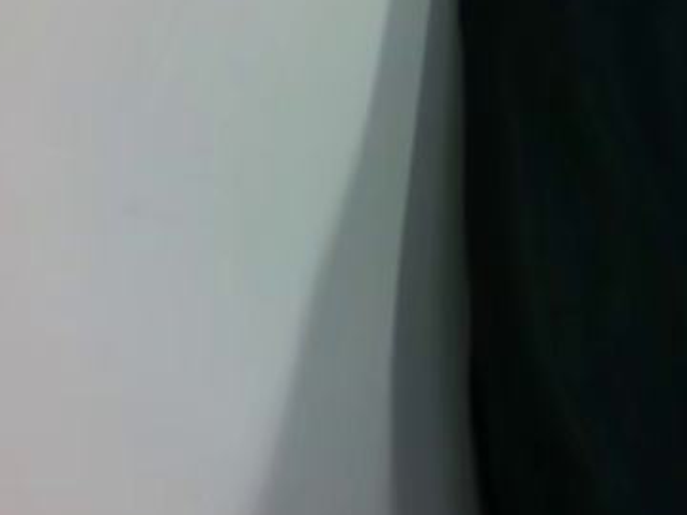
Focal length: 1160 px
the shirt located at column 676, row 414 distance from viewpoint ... 24.7 centimetres
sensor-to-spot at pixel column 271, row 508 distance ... 18.7 centimetres
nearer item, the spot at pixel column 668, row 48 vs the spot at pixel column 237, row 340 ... The spot at pixel column 237, row 340
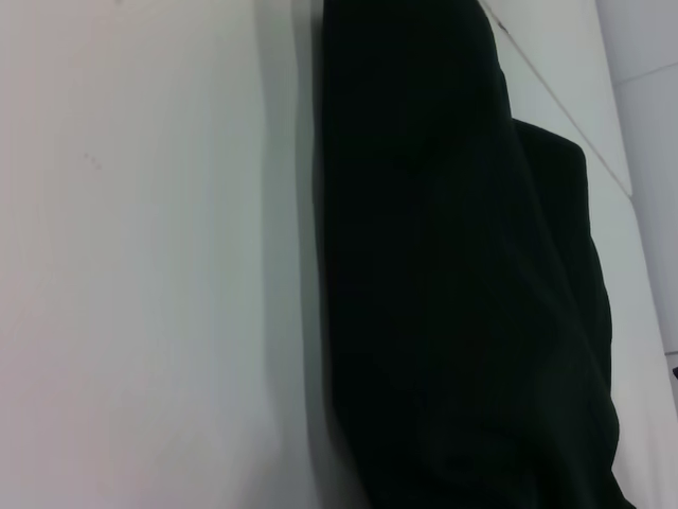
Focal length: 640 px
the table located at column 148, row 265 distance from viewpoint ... 15.3 centimetres
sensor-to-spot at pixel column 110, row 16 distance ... 16.0 centimetres
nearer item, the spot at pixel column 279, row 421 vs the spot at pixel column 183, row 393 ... The spot at pixel column 183, row 393
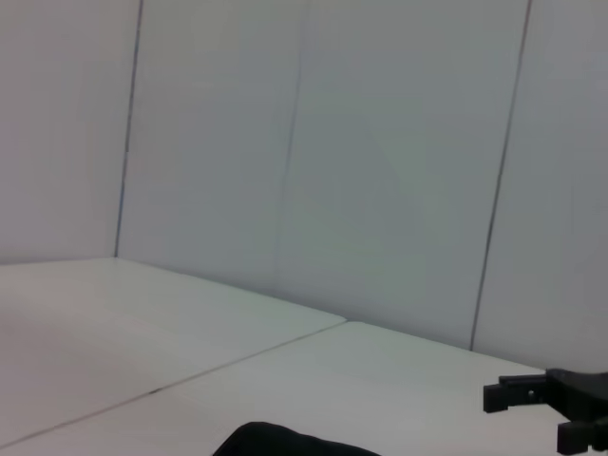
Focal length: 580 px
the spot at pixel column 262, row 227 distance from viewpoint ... 102.8 centimetres
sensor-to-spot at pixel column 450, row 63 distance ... 86.4 centimetres
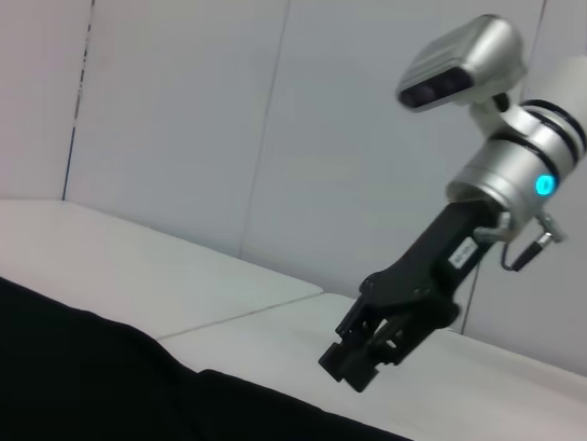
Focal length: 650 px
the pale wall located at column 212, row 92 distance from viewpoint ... 101.9 centimetres
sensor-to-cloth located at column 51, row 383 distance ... 47.9 centimetres
